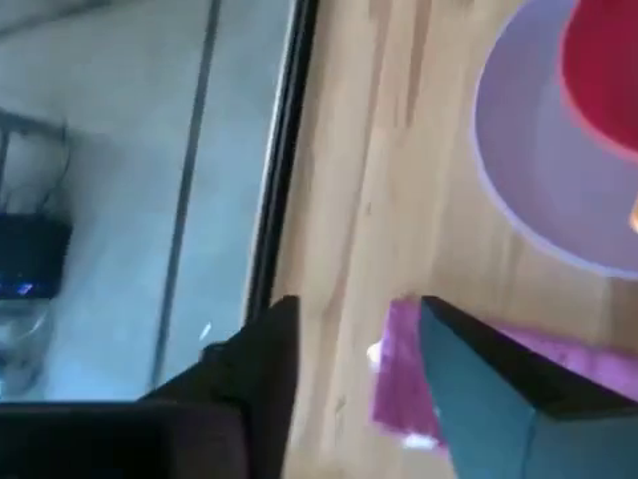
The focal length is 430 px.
<question>Can you tell if the spot at pixel <444, 108> is more than 0.86 metres away from the camera?</question>
<answer>no</answer>
<question>I need to know which of the spot at pixel <110, 63> and the spot at pixel <597, 249> is farther from the camera.</question>
<answer>the spot at pixel <110, 63></answer>
<question>Depth estimate for the spot at pixel <233, 168>, please.</question>
<answer>1.81 metres</answer>
<question>Let me know the depth of the spot at pixel <546, 363>.</question>
<answer>0.07 metres</answer>
<question>Estimate depth: the spot at pixel <219, 152>.</question>
<answer>1.87 metres</answer>
